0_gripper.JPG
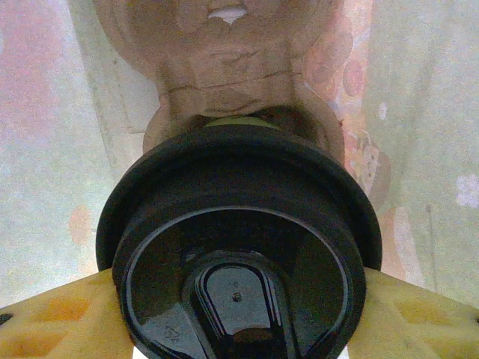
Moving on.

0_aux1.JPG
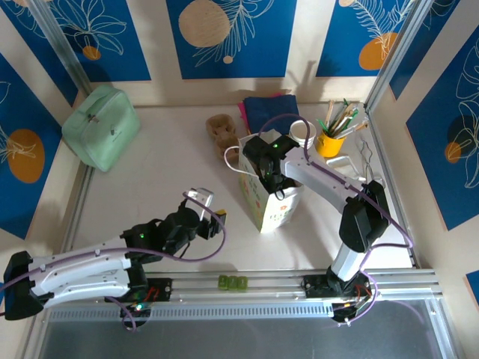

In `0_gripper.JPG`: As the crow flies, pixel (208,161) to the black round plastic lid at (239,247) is 1.1 inches.
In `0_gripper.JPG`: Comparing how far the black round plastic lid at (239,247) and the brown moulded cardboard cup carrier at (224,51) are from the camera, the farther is the brown moulded cardboard cup carrier.
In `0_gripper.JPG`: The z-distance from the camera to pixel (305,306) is 3.6 inches.
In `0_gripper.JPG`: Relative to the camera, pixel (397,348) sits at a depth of 2.5 inches.
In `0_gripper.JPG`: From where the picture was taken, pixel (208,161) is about 3.6 inches away.
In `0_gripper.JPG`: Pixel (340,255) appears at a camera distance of 3.2 inches.
